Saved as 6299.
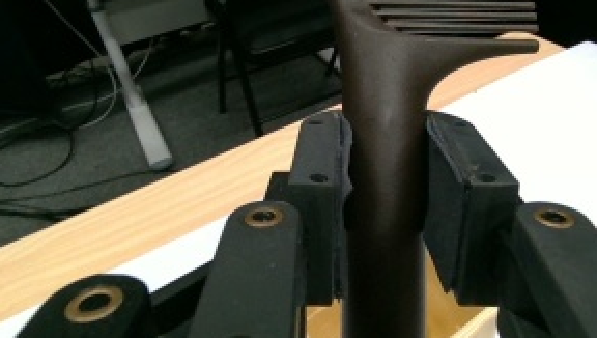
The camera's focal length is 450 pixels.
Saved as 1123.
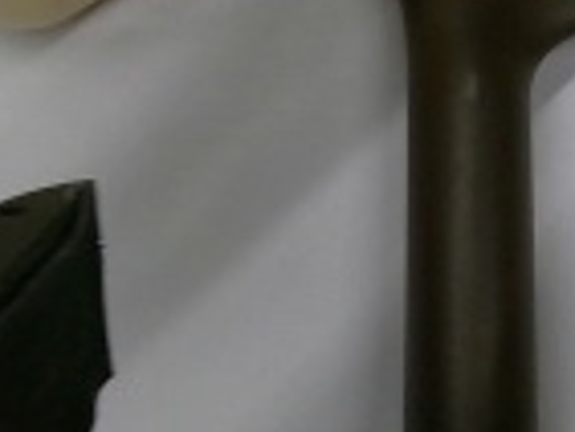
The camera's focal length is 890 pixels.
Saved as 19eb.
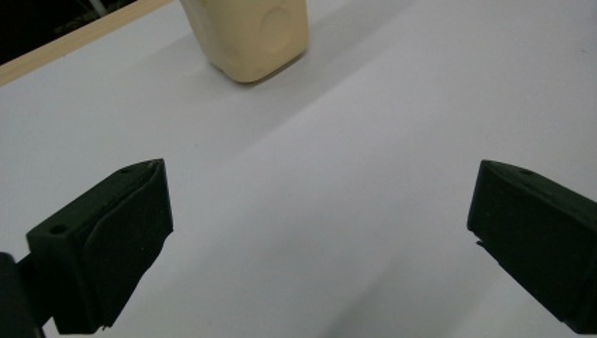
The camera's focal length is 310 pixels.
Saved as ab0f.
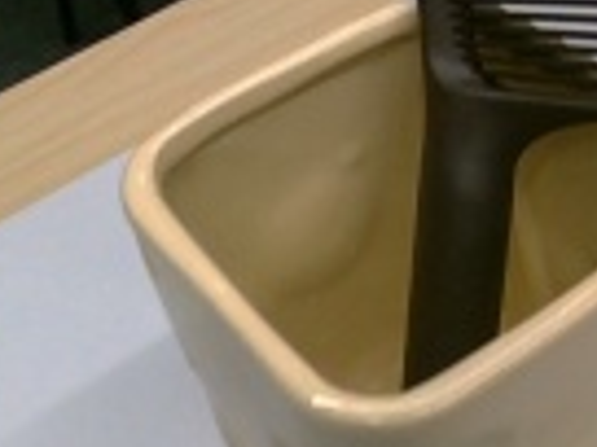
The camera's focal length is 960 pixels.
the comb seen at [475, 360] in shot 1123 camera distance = 0.12 metres
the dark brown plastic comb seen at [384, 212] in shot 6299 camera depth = 0.10 metres
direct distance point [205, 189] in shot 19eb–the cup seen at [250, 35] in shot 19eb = 0.12 metres
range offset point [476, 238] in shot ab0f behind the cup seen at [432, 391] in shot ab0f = 0.05 metres
